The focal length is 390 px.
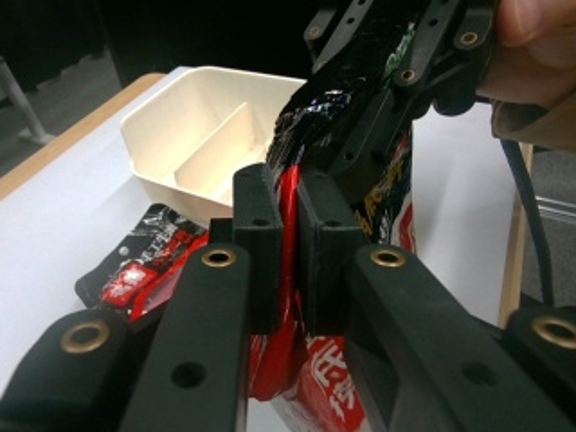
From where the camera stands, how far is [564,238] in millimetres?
1162

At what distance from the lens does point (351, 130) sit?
13.6cm

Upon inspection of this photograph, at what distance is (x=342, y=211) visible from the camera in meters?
0.09

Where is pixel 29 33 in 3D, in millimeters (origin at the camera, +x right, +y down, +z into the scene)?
(-1405, -997, 1997)

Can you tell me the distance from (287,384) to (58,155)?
0.53m

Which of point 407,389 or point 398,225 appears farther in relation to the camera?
point 398,225

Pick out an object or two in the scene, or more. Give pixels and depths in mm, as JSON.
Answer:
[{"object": "pouch", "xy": [287, 270], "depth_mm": 92}, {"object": "tray", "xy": [188, 135], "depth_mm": 436}]

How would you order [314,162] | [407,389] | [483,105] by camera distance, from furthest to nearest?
[483,105], [314,162], [407,389]

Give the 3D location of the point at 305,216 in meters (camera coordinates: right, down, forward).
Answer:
(0.004, 0.000, 0.088)

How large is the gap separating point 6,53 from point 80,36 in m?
0.47

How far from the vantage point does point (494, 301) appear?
305mm

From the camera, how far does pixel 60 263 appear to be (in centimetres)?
35.3

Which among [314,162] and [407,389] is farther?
[314,162]

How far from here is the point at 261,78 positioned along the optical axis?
39.3 centimetres

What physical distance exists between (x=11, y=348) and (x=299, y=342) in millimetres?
306

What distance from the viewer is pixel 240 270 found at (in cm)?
7.1

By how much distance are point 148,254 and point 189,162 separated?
0.09 meters

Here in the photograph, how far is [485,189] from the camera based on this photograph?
390 mm
